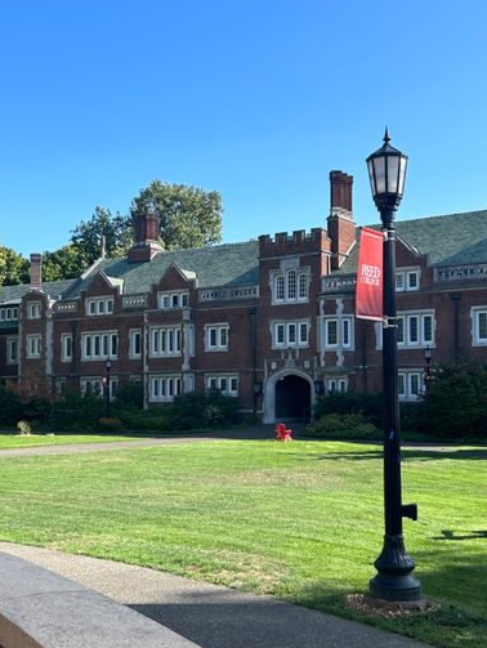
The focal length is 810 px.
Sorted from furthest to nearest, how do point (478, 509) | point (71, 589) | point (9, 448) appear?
point (9, 448), point (478, 509), point (71, 589)

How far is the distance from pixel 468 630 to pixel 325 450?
71.2 feet

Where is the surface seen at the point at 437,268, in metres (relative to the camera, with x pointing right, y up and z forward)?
(9.88, 2.82, 41.61)

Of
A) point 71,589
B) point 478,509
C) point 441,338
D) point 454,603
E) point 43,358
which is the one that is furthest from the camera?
point 43,358

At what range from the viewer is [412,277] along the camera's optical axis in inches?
1660

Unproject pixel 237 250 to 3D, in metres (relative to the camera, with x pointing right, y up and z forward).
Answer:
(-0.38, 4.77, 52.90)

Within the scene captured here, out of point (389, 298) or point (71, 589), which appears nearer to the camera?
point (71, 589)

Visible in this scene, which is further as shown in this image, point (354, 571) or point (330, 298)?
point (330, 298)

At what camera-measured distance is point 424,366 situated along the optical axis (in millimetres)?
40429

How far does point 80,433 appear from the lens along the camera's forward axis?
141ft

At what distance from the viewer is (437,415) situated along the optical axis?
36450mm

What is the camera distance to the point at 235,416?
150 feet

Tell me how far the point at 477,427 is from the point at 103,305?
27.2 m

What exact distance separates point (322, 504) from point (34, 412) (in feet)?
132

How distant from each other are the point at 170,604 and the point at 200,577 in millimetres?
1086

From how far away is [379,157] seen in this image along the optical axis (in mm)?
7968

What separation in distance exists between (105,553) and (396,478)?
3.45m

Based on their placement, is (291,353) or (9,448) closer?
(9,448)

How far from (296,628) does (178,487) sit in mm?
9948

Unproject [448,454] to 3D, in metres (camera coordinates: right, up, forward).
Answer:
(6.77, -4.29, 26.68)

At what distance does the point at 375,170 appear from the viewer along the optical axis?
8015mm

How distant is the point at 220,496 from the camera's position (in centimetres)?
1450

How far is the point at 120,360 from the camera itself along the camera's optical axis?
172 ft
